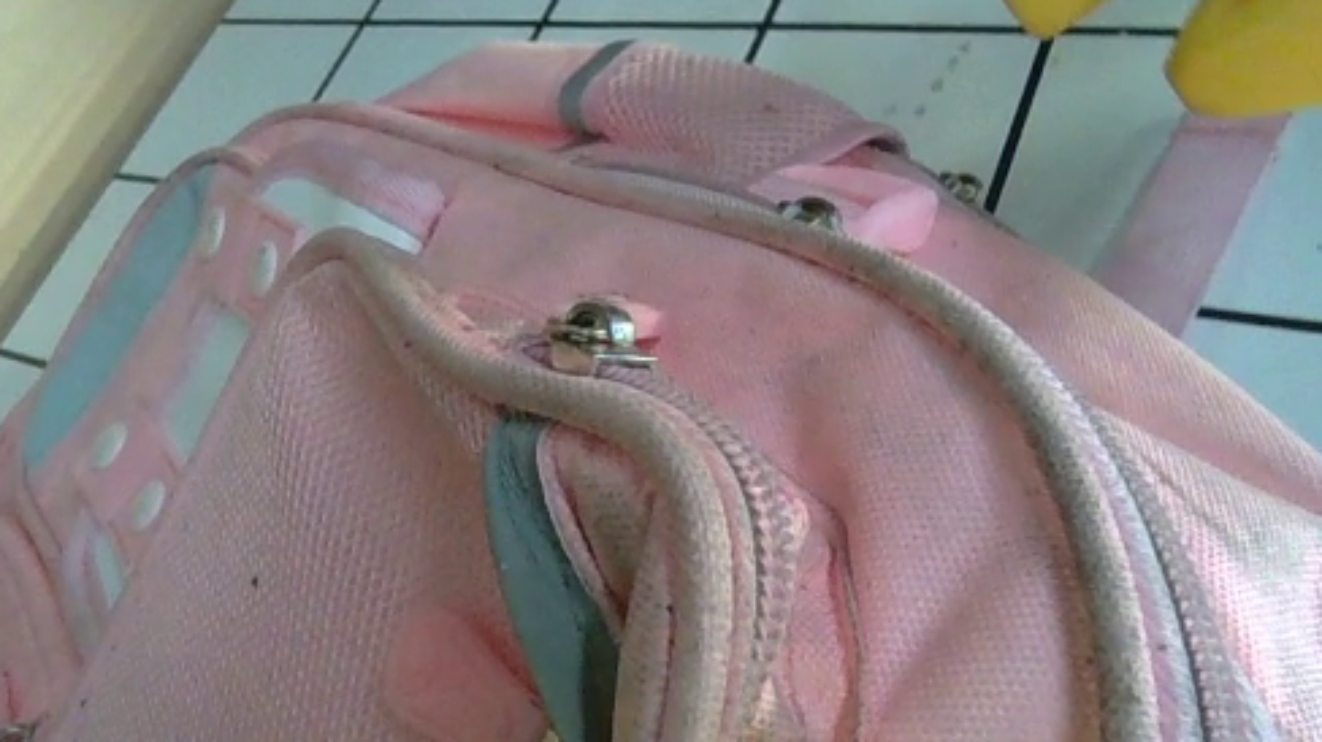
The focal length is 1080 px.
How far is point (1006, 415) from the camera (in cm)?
10.8
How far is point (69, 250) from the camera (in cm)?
48.5
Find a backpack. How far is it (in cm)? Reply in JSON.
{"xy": [667, 456], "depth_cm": 9.1}
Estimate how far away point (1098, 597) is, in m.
0.094
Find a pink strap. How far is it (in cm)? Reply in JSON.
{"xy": [1160, 266], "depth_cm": 28.8}
